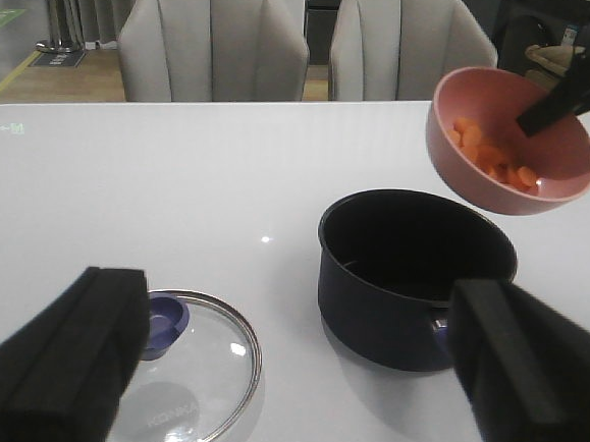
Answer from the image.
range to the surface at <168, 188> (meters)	0.656
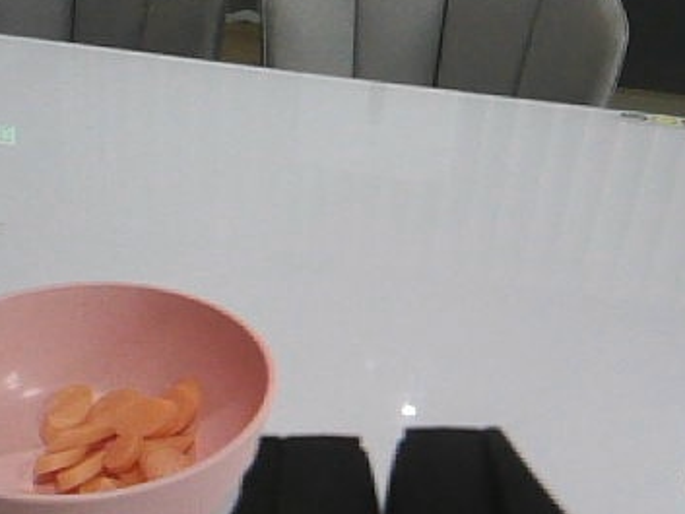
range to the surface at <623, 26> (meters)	1.178
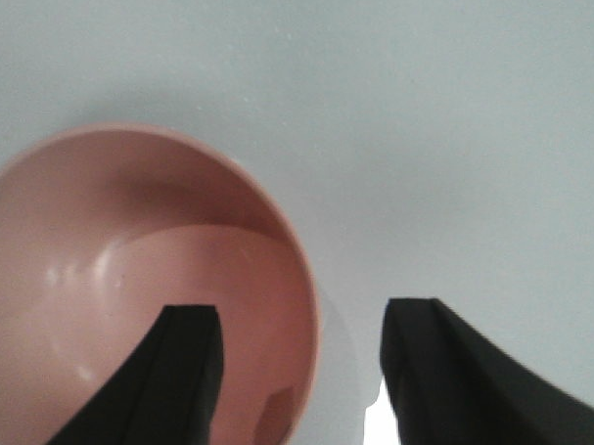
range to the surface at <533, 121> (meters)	0.202
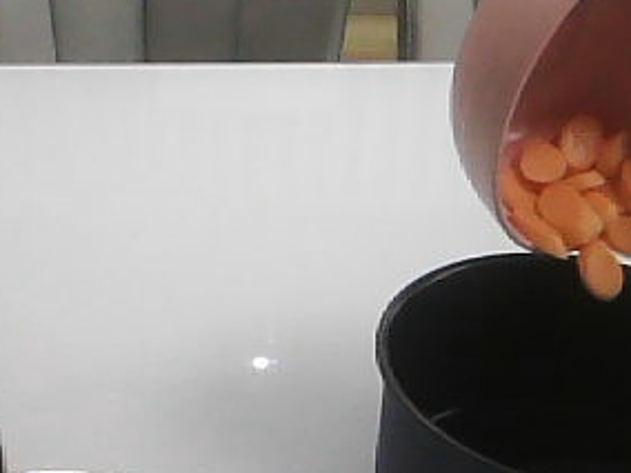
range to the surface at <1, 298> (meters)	0.611
